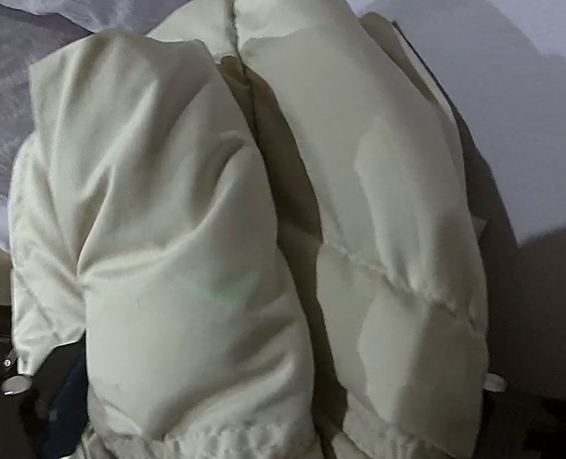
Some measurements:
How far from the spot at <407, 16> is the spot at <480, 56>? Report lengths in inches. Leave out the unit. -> 1.4
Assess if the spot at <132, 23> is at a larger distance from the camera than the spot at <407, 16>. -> yes
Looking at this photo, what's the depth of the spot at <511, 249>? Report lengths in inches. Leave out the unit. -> 3.7
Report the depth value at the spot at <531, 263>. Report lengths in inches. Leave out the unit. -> 3.5
